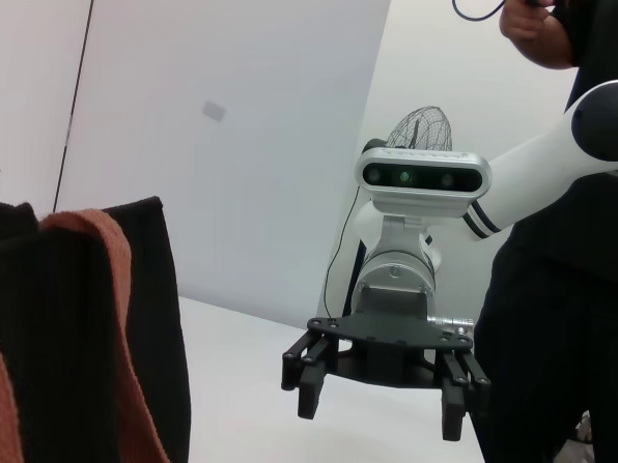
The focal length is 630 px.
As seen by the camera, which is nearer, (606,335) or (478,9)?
(606,335)

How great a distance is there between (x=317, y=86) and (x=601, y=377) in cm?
58.8

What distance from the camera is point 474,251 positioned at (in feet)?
7.50

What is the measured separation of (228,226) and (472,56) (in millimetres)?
1443

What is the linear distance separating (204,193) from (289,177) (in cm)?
12.3

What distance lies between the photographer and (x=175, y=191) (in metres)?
0.88

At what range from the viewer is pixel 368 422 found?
0.60 meters

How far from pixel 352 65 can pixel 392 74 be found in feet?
4.35

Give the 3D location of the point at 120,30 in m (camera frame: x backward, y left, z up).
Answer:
(-0.873, 0.260, 0.278)

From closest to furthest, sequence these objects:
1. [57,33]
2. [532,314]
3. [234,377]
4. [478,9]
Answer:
[234,377]
[57,33]
[532,314]
[478,9]

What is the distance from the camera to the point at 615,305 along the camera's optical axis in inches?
36.15

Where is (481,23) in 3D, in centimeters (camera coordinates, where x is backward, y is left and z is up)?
(-203.3, -54.7, 66.2)

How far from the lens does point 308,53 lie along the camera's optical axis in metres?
0.83

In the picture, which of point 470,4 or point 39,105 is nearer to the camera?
point 39,105

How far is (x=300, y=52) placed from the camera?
83.0 centimetres

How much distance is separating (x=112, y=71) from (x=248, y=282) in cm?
35.1

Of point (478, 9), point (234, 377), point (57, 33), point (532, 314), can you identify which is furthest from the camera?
point (478, 9)

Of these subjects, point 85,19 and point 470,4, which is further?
point 470,4

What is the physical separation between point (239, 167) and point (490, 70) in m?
1.42

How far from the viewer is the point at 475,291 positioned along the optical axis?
2.30 metres

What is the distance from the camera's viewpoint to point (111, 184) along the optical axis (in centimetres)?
89.9

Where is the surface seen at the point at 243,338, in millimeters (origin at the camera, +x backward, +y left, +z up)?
(-746, 78, -127)

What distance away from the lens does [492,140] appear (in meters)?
2.06
